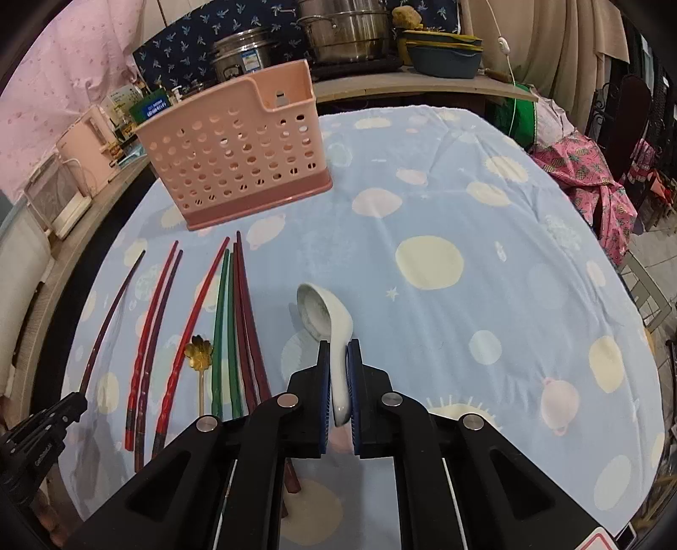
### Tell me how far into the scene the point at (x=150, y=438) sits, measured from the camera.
5.7 inches

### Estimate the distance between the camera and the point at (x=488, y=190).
9.3 inches

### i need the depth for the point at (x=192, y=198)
9.7 inches

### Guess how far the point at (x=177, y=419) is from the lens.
6.0 inches

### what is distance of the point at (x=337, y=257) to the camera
8.3 inches

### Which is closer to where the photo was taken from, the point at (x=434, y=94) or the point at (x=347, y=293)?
the point at (x=347, y=293)

